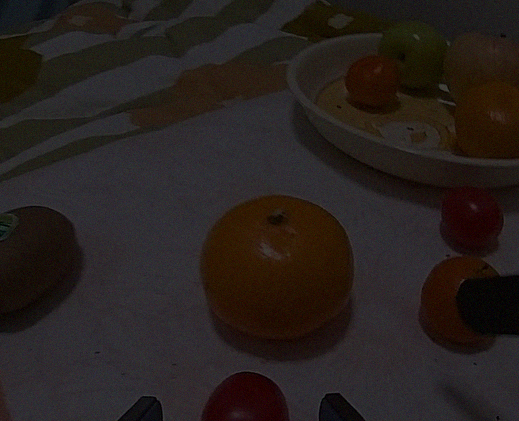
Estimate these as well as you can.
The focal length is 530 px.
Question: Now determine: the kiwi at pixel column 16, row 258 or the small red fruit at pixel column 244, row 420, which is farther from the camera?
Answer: The kiwi is the farther one.

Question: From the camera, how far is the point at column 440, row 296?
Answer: 20.1 cm.

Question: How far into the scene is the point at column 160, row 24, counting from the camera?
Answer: It's roughly 93.8 cm from the lens.

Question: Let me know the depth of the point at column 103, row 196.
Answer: Looks like 29.1 cm.

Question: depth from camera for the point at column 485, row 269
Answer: Depth: 19.9 cm.

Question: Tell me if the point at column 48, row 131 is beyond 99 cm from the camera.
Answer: no

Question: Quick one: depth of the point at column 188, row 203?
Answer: 28.5 cm.

